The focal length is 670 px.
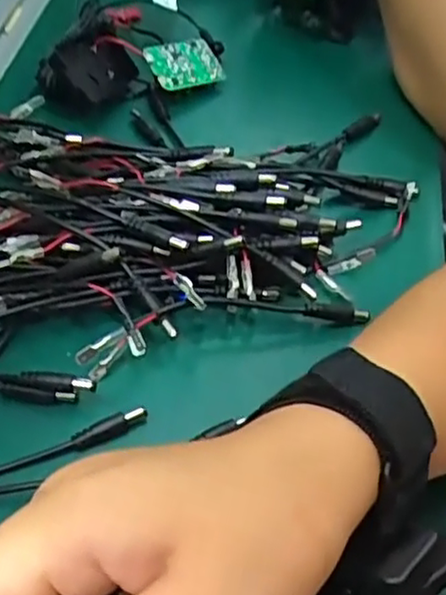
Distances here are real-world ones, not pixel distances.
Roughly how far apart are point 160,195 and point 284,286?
3.08 inches

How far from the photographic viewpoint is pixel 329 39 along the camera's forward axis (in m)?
0.536

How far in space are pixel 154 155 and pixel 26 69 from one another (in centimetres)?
17.0

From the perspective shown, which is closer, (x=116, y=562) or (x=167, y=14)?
(x=116, y=562)

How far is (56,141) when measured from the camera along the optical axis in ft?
1.289

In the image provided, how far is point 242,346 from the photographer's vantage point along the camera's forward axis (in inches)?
13.42

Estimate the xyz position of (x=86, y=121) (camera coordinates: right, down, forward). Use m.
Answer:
(-0.092, -0.117, 0.461)

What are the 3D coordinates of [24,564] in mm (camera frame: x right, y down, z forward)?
(-46, 62, 149)

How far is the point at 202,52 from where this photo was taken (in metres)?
0.480

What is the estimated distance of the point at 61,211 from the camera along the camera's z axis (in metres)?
0.355

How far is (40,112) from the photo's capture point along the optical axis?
45.8 centimetres

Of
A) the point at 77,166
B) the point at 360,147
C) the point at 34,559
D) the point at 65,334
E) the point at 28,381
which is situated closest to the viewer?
the point at 34,559

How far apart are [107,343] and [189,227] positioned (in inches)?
2.94

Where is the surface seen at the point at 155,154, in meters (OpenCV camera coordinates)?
(-0.038, -0.079, 0.383)

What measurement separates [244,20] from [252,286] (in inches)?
12.35

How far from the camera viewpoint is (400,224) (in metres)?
0.396

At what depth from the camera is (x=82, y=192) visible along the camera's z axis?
35.9 centimetres

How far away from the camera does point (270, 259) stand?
34.1 centimetres

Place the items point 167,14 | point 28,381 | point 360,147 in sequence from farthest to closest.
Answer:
point 167,14
point 360,147
point 28,381

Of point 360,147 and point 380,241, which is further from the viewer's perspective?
point 360,147

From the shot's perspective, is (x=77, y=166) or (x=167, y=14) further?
(x=167, y=14)

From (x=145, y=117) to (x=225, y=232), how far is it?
147mm

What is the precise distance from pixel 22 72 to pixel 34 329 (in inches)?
9.66
